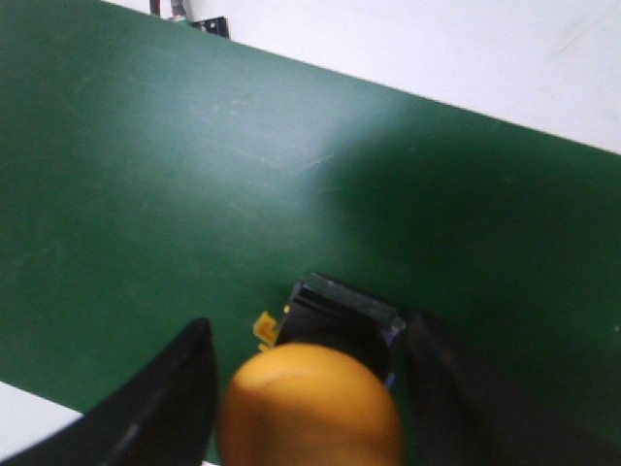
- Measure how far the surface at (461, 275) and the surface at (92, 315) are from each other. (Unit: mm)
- Around 133 millimetres.
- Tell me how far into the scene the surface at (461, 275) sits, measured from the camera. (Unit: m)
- Around 0.158 metres.
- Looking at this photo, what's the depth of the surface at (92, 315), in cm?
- Around 17.7 centimetres.
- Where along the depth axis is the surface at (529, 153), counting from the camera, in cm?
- Around 15.2 centimetres.
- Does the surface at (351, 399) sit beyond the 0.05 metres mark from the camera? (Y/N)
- Y.
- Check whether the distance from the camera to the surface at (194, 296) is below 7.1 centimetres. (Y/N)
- N.
